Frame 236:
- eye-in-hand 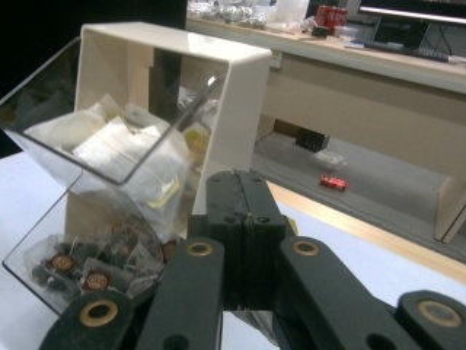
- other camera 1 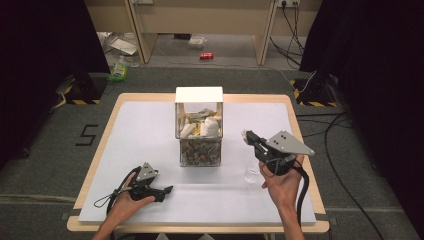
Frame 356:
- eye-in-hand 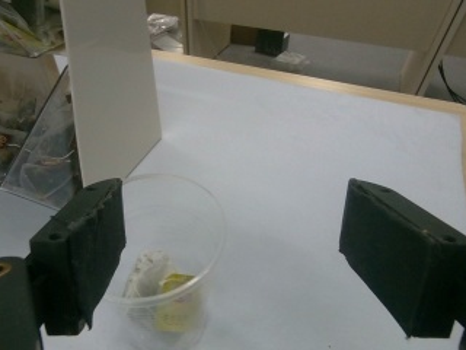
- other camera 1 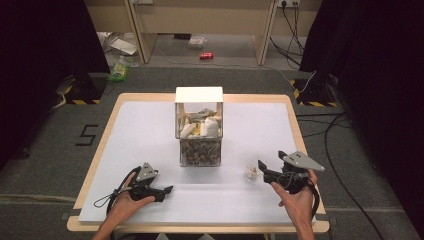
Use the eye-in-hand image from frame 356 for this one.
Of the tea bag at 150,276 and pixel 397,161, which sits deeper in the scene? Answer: pixel 397,161
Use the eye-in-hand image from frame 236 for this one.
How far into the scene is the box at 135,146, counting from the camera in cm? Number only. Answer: 20.5
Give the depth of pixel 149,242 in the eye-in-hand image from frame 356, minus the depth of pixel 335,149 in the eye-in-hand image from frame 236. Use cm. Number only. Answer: -204.2
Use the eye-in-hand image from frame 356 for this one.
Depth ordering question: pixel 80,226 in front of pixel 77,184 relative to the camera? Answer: yes
